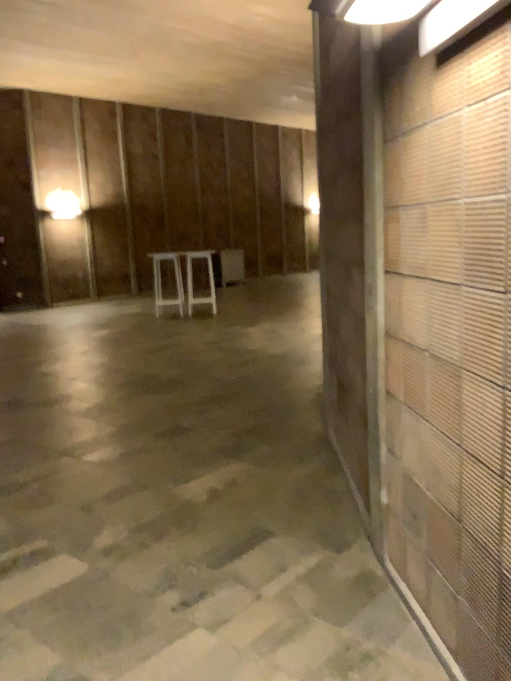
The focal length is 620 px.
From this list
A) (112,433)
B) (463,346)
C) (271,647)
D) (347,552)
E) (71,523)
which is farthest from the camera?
(112,433)

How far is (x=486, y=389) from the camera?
1.72m

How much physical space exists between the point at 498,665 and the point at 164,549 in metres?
1.71

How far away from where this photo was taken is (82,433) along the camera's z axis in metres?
4.83

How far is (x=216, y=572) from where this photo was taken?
9.22 feet

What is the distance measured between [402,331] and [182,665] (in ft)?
4.76

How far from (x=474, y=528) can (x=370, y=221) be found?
1.32 m

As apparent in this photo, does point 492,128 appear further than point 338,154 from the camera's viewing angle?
No

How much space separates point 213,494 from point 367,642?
60.0 inches

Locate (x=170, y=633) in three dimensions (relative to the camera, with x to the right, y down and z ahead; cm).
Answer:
(-33, 112, 240)

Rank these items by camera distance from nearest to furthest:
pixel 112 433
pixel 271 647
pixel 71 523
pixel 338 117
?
1. pixel 271 647
2. pixel 71 523
3. pixel 338 117
4. pixel 112 433

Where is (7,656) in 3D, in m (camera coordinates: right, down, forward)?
(-0.92, 1.17, 2.32)

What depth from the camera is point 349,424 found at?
347cm

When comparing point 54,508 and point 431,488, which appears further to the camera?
point 54,508

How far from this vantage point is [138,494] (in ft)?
12.1

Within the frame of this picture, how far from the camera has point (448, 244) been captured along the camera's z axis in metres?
1.90

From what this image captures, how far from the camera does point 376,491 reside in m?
2.85

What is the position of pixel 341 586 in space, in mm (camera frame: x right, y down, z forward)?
(365, 1048, 2645)

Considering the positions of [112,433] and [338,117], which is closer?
[338,117]

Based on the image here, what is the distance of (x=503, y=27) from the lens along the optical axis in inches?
59.2

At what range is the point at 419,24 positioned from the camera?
183cm

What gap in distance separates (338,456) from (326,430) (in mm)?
425

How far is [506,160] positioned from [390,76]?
37.3 inches
